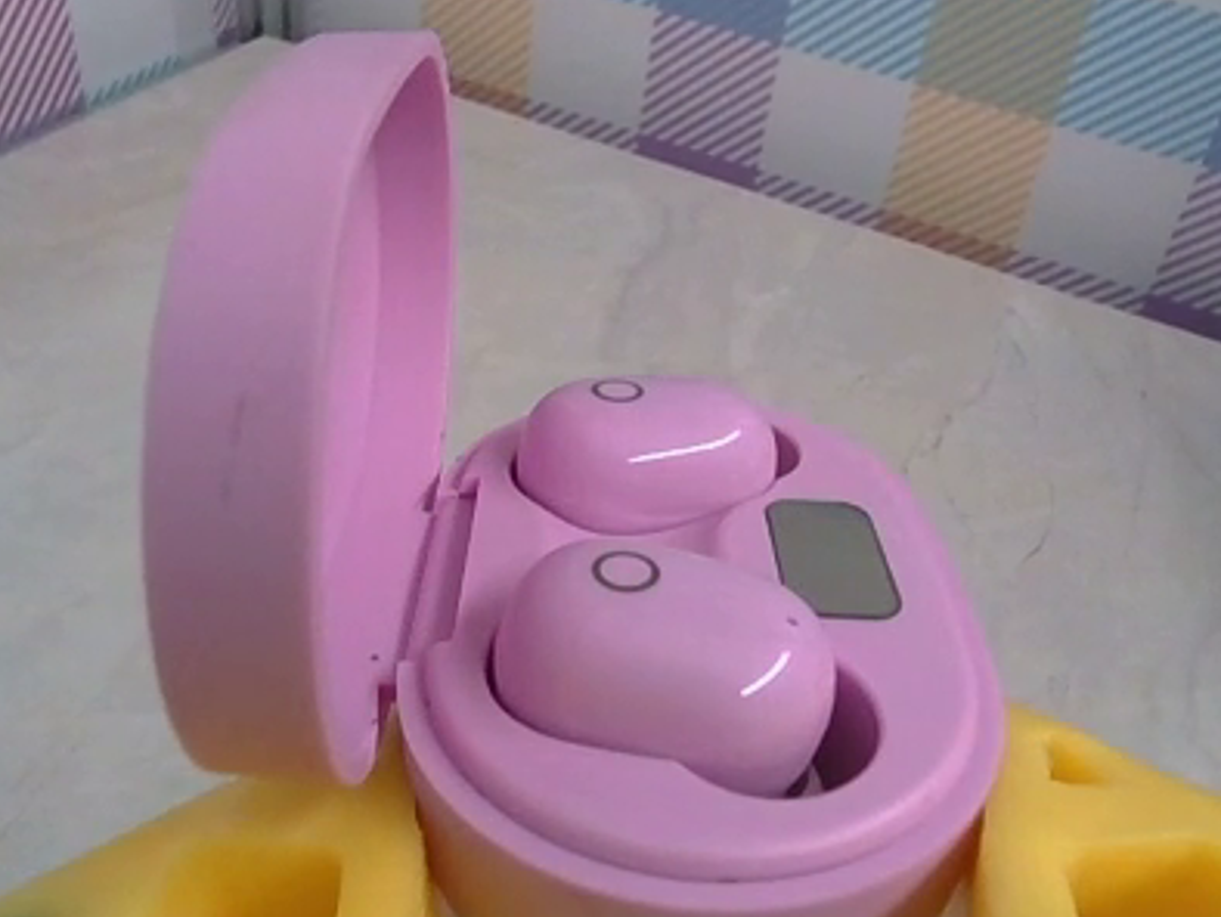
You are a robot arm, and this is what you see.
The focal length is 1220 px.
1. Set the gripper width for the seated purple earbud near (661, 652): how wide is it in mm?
~13 millimeters
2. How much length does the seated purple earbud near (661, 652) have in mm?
~20 millimeters
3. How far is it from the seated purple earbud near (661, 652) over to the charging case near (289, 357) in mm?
~28 millimeters
